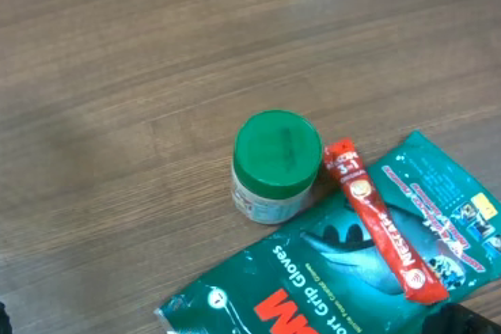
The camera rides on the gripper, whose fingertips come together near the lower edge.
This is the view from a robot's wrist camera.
**Question:** How far is the fingertip position from the green lid? Roughly is fine.
**Answer:** Approx. 24cm.

**Question:** Should the end effector go left or right so it's aligned with the green pouch?
**Answer:** Right.

**Question:** How far must the end effector move forward until its tips are level with the green pouch? Roughly is fine.
**Answer:** Approx. 18cm.

